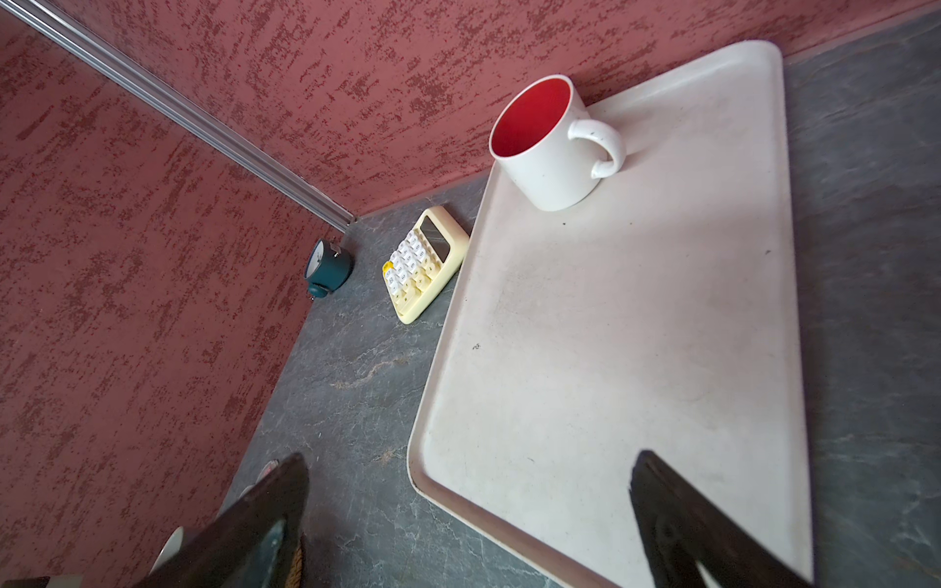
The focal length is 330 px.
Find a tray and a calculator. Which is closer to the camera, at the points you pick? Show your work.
Tray: pixel (619, 341), depth ≈ 23.9 cm
Calculator: pixel (423, 264), depth ≈ 41.9 cm
Comparison: 23.9 < 41.9
Closer: tray
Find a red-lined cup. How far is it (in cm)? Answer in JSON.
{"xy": [550, 145], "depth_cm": 26.6}
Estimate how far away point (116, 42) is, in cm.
50.0
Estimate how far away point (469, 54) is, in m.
0.344
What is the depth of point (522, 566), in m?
0.221
